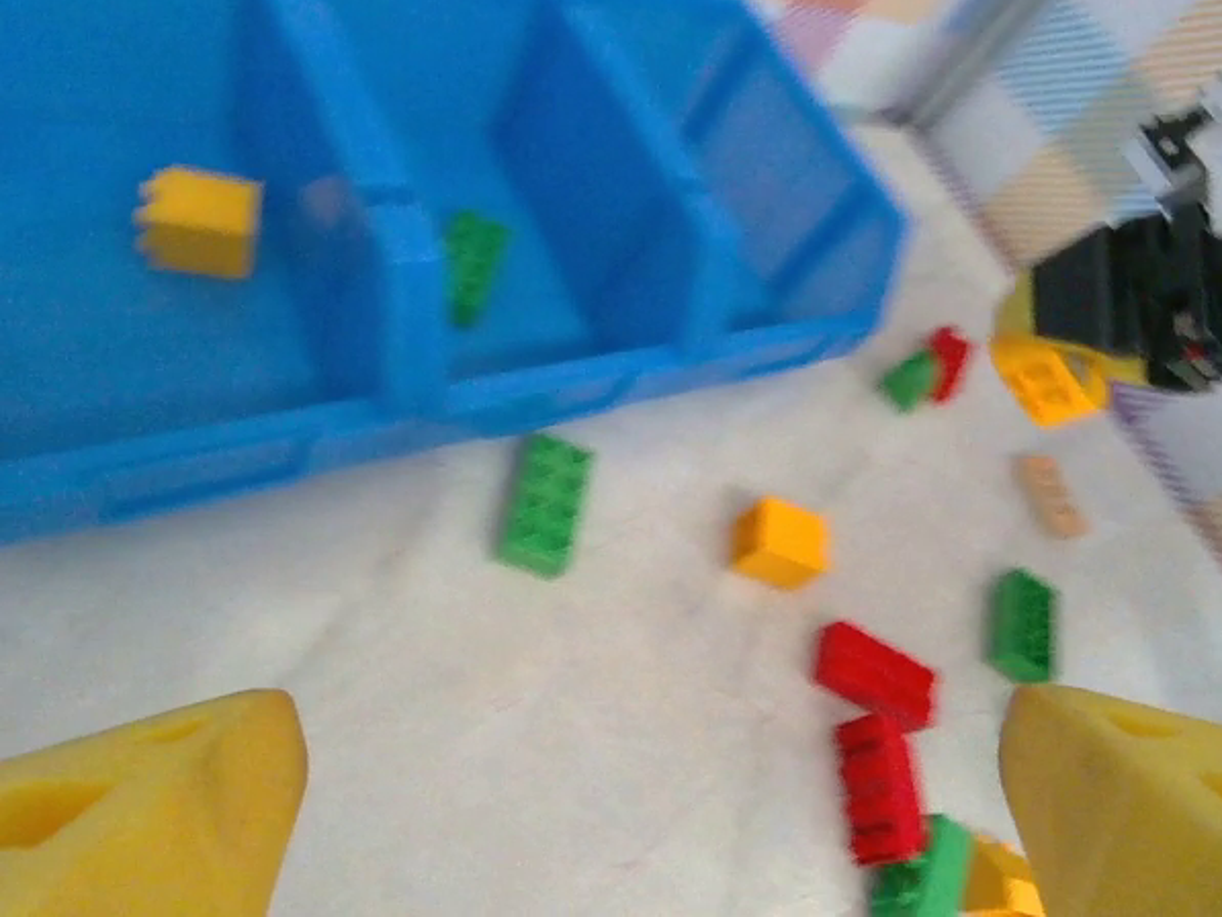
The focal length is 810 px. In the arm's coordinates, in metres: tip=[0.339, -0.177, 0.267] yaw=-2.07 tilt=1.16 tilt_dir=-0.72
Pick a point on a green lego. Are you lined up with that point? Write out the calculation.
Green lego: pixel (553, 477)
Where the gripper would land if lowered straight down: below the image
Gap right in the image ≈ 0.059 m
Gap up in the image ≈ 0.186 m
Image right, in the arm's axes = (cos(yaw), sin(yaw)) = (cos(-2.07), sin(-2.07)) = (-0.479, -0.878)
Image up, in the arm's axes = (-sin(yaw), cos(yaw)) = (0.878, -0.479)
Move = gap right × image right + gap up × image up = 0.059 × (-0.479, -0.878) + 0.186 × (0.878, -0.479) = (0.135, -0.141) m
New position = tip + move = (0.339, -0.177) + (0.135, -0.141) = (0.474, -0.318) m
Length of the move = √(0.135² + (-0.141)²) = 0.195 m
Lined up (within 0.02 m)? 0.195 ≥ 0.02, so no
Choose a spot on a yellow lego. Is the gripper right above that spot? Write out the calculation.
Yellow lego: pixel (197, 220)
Where the gripper would land if lowered straight down: below the image
Gap right in the image ≈ -0.119 m
Gap up in the image ≈ 0.258 m
Image right, in the arm's axes = (cos(yaw), sin(yaw)) = (cos(-2.07), sin(-2.07)) = (-0.479, -0.878)
Image up, in the arm's axes = (-sin(yaw), cos(yaw)) = (0.878, -0.479)
Move = gap right × image right + gap up × image up = -0.119 × (-0.479, -0.878) + 0.258 × (0.878, -0.479) = (0.284, -0.019) m
New position = tip + move = (0.339, -0.177) + (0.284, -0.019) = (0.623, -0.196) m
Length of the move = √(0.284² + (-0.019)²) = 0.285 m
Lined up (within 0.02 m)? 0.285 ≥ 0.02, so no
